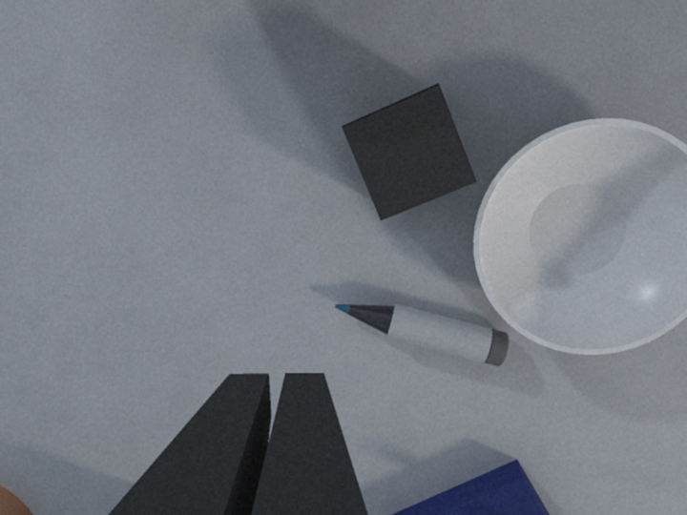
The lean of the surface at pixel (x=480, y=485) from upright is 0 degrees.
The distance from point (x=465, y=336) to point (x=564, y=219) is 2.9 inches.
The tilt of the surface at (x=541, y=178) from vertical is 55 degrees.
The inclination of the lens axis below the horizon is 76 degrees.
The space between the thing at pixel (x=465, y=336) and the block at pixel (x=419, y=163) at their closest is 1.8 inches.
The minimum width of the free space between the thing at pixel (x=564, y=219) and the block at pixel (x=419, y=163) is 0.3 inches.
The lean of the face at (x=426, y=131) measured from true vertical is 90 degrees.
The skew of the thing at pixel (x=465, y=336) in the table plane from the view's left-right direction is 13 degrees.
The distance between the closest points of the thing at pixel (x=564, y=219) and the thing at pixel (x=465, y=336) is 0.6 inches.
